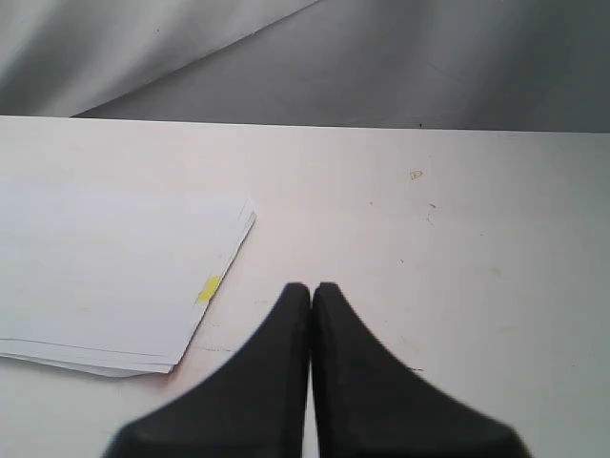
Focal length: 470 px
Of the point at 451,196 and the paper near 110,272, which sits deeper in the scene? the point at 451,196
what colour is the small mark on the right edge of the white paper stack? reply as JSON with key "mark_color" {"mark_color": "yellow"}
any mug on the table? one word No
In terms of depth, which comes first from the camera: the point at 78,301 or the point at 594,198? the point at 78,301
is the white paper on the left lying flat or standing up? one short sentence It's lying flat on the table.
From this vantage point, how far off is the point at 444,153? Round it. 59 centimetres
